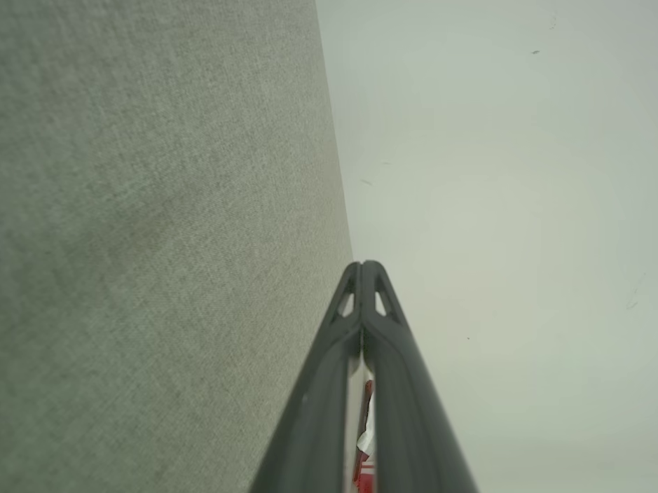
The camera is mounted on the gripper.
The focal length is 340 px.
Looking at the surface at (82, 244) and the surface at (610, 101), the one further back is the surface at (610, 101).
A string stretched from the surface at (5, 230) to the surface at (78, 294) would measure 2.7 centimeters.
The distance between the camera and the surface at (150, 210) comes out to 13.3 centimeters.
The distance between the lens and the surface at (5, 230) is 9.0 centimeters.
